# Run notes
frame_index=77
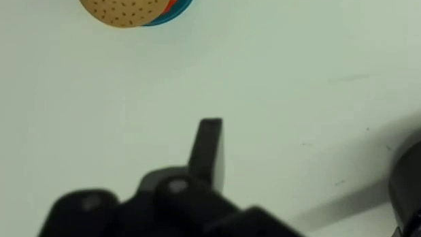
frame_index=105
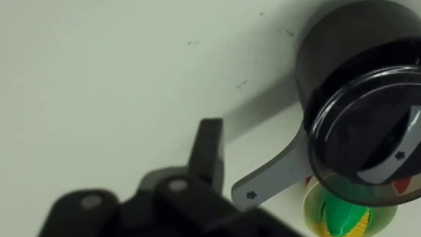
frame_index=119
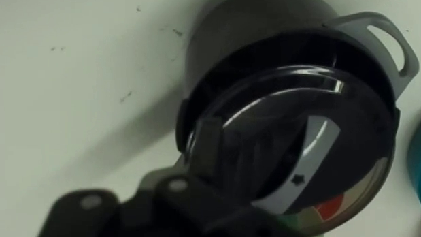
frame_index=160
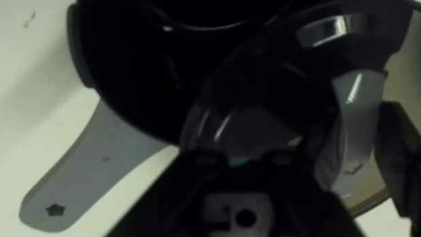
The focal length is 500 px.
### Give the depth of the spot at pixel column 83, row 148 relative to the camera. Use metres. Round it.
0.21 m.

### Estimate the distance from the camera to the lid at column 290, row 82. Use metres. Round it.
0.15 m.

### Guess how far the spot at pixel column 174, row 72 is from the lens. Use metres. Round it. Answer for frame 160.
0.23 m.

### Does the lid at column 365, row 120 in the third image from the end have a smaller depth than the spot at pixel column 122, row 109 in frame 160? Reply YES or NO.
NO.

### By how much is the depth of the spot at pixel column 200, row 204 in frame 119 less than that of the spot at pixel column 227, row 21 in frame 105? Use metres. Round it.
0.26 m.

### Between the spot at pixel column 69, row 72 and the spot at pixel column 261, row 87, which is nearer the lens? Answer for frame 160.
The spot at pixel column 261, row 87.

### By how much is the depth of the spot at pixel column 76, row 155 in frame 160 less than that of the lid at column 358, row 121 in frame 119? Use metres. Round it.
0.04 m.

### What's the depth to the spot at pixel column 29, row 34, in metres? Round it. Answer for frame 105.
0.38 m.

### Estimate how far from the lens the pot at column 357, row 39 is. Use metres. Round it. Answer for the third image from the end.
0.30 m.

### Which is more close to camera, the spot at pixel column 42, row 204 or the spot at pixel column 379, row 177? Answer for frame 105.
The spot at pixel column 379, row 177.

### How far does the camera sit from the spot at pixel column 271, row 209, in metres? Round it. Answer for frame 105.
0.48 m.

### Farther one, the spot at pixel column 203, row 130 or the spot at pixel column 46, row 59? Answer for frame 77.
The spot at pixel column 46, row 59.

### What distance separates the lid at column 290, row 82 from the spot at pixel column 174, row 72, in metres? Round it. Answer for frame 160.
0.09 m.

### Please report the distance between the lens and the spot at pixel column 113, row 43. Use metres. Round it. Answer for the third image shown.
0.32 m.

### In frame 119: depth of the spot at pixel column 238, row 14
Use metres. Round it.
0.27 m.

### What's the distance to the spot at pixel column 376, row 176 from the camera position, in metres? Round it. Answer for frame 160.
0.15 m.

